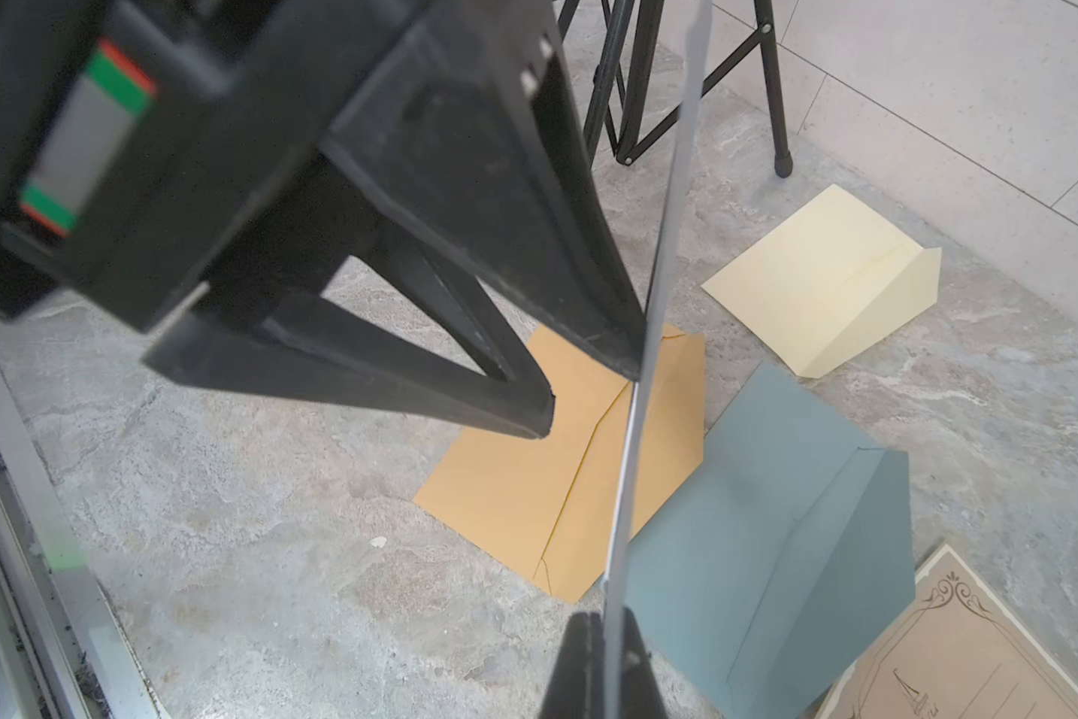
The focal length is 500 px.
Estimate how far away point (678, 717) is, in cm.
29.5
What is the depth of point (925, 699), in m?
0.313
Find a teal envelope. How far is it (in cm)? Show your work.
Pixel: (771, 562)
Opposite edges: (689, 678), (869, 437)
Size in the image = √((869 − 689)² + (678 − 437)²) = 301 px
Physical size ≈ 21.9 cm
Distance = focal length × physical size / size in the image = 500 × 21.9 / 301 = 36.4 cm
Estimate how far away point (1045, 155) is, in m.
0.443
